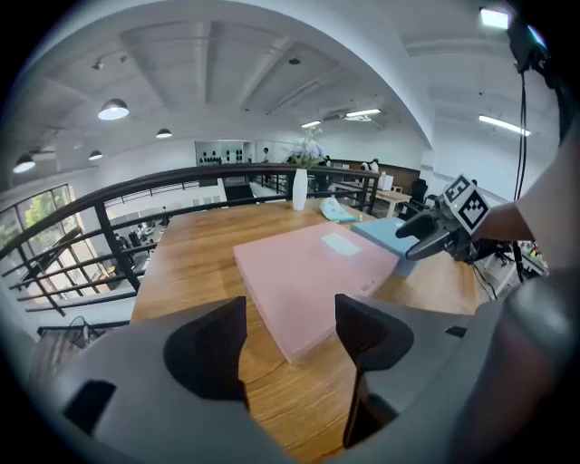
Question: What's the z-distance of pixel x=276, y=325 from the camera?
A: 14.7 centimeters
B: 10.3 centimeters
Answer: A

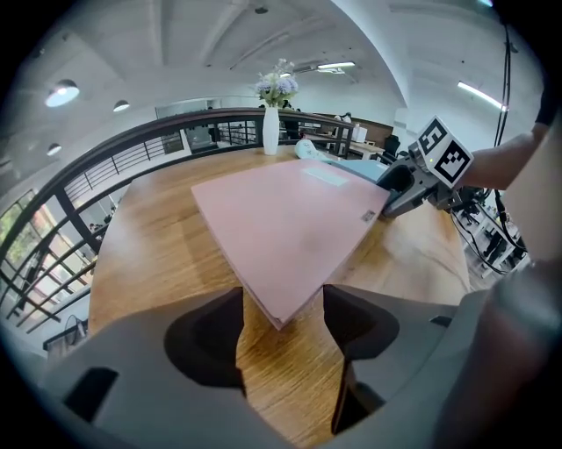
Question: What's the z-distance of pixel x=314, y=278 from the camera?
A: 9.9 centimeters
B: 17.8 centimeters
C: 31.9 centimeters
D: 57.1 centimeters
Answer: A

